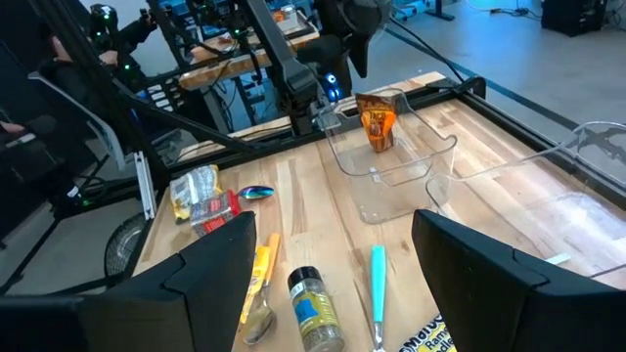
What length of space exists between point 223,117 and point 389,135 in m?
1.361

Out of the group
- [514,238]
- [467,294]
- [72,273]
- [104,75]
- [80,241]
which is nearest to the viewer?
[467,294]

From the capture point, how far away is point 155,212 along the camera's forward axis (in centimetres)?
68.2

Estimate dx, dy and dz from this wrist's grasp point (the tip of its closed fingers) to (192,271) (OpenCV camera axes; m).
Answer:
(-0.036, 0.002, -0.042)

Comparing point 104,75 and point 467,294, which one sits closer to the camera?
point 467,294

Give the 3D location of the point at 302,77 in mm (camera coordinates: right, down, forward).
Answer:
(-18, -203, 668)

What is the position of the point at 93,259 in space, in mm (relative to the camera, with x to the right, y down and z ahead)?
(-1383, 540, 2005)

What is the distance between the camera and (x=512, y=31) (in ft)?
10.947

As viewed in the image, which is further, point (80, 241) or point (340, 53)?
point (80, 241)

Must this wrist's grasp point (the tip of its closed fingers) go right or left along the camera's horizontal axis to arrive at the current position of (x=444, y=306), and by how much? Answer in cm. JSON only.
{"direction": "right", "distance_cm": 3.0}

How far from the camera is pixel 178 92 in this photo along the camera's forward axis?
68.33 inches

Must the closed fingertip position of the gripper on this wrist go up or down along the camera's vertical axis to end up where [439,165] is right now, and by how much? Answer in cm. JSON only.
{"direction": "up", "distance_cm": 3.1}

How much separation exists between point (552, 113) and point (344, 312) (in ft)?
7.436

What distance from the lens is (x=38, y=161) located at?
683 millimetres

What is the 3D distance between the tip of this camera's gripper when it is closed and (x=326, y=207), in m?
0.452

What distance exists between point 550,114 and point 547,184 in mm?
1975

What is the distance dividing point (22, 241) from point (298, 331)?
300.6 cm

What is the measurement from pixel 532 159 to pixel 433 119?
0.735 ft

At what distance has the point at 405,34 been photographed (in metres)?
4.181

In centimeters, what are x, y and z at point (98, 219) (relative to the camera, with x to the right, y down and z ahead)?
(-162.1, 34.2, 240.6)

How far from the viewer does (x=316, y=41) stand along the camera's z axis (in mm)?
465

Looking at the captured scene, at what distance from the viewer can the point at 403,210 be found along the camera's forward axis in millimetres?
492

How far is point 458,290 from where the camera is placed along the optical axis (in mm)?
87

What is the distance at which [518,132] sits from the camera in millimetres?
573

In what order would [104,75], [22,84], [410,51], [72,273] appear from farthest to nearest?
[410,51] > [22,84] > [72,273] > [104,75]

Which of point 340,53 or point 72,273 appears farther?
point 72,273

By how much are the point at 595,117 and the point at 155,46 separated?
2.665m
